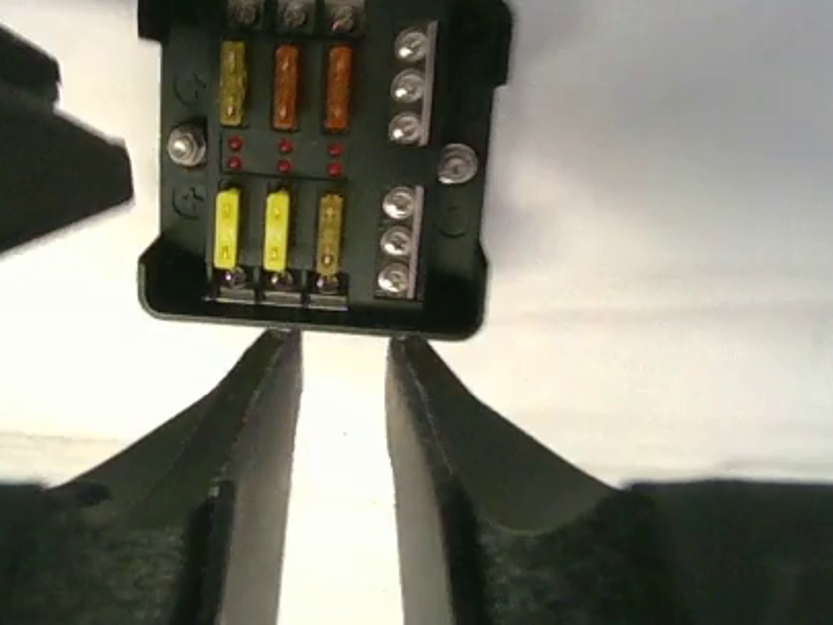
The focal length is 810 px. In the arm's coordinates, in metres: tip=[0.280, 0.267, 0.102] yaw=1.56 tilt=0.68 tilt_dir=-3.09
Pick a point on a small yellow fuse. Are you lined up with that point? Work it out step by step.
Small yellow fuse: pixel (235, 50)
Going straight down, the gripper lands at: (349, 276)
Gap right in the image ≈ -0.026 m
Gap up in the image ≈ 0.056 m
Image right, in the arm's axes = (cos(yaw), sin(yaw)) = (cos(1.56), sin(1.56)) = (0.011, 1.000)
Image up, in the arm's axes = (-sin(yaw), cos(yaw)) = (-1.000, 0.011)
Move = gap right × image right + gap up × image up = -0.026 × (0.011, 1.000) + 0.056 × (-1.000, 0.011) = (-0.056, -0.025) m
New position = tip + move = (0.280, 0.267) + (-0.056, -0.025) = (0.224, 0.242) m
Distance to move = √((-0.056)² + (-0.025)²) = 0.061 m
Lined up (within 0.02 m)? 0.061 ≥ 0.02, so no
